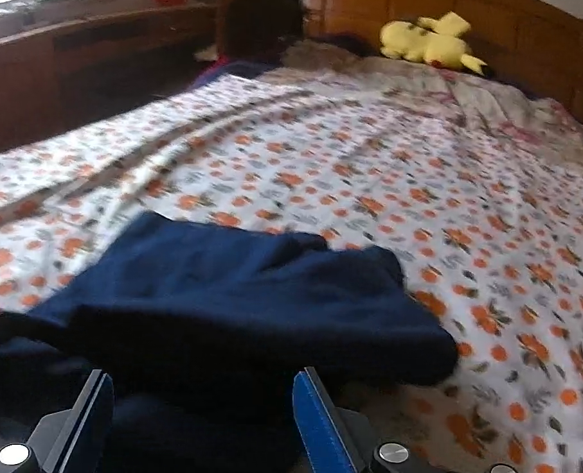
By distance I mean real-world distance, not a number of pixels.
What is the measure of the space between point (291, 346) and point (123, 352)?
0.344ft

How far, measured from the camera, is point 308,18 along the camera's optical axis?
185.3 centimetres

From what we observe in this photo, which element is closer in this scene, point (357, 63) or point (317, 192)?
point (317, 192)

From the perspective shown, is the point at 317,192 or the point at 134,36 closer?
the point at 317,192

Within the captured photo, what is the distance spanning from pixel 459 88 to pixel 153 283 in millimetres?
1427

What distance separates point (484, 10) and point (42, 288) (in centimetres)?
201.7

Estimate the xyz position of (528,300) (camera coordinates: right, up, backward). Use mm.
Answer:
(310, -70, -438)

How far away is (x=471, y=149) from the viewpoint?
870 millimetres

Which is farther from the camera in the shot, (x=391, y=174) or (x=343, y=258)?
(x=391, y=174)

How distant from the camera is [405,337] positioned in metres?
0.26

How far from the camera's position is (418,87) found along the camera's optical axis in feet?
4.59

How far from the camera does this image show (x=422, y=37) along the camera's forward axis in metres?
1.54

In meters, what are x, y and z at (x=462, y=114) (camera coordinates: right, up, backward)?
(0.564, 0.394, -1.152)

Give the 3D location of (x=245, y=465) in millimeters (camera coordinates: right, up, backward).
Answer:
(-22, -138, -210)

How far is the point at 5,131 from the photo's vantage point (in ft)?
3.44

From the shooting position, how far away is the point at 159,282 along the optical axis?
0.38m

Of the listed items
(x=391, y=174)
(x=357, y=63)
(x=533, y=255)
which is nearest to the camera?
(x=533, y=255)

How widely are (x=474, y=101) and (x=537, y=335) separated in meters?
1.18

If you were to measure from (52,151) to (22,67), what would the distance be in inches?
25.46

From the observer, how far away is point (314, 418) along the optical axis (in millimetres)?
99

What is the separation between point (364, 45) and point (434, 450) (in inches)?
70.69

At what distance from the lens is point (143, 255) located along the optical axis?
1.348 feet

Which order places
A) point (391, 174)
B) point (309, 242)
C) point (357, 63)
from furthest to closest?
point (357, 63), point (391, 174), point (309, 242)
